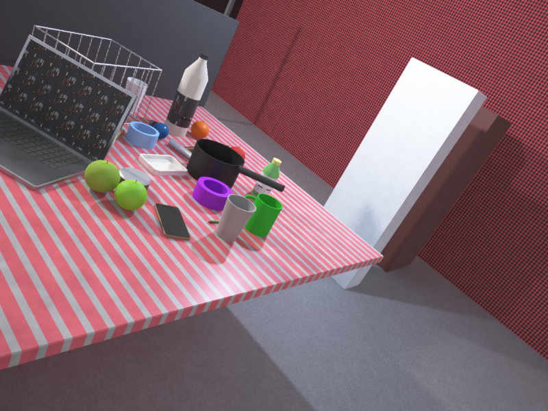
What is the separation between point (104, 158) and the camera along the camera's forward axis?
3.732 feet

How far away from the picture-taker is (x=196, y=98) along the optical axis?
5.151ft

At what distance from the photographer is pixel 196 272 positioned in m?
0.957

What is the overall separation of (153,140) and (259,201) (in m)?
0.442

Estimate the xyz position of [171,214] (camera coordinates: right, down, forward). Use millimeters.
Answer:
(-261, 24, 1101)

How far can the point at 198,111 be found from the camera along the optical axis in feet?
6.655

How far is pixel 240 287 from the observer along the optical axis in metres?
0.984

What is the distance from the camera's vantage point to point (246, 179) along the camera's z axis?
1.567 m

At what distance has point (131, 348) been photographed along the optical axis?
1.479 meters

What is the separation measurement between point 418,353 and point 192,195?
1669 mm

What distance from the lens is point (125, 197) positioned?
1.002 meters

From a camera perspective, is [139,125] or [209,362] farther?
[209,362]

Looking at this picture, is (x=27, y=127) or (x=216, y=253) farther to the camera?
(x=27, y=127)

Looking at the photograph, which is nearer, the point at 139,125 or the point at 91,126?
the point at 91,126

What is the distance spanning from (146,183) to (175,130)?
528 mm

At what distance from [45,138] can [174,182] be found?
0.355 metres

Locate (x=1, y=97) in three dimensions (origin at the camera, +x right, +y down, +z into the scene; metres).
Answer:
(-0.735, -0.290, 1.163)
